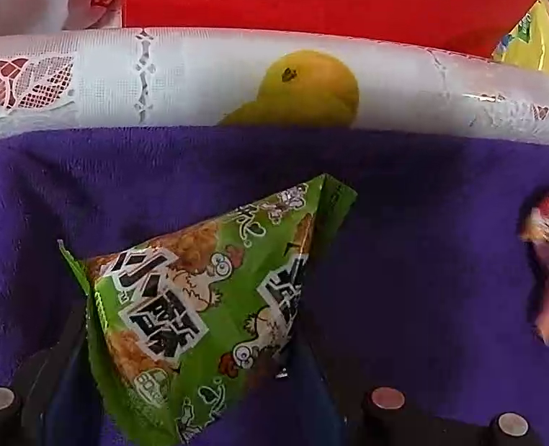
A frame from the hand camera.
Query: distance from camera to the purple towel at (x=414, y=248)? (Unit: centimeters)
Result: 20.0
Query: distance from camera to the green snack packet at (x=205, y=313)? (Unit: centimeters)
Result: 9.4
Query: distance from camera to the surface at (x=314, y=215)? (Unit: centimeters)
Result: 10.7
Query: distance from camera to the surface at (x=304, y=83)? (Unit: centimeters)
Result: 15.2
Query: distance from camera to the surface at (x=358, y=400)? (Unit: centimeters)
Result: 7.8
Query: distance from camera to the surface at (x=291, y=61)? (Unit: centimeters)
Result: 14.9
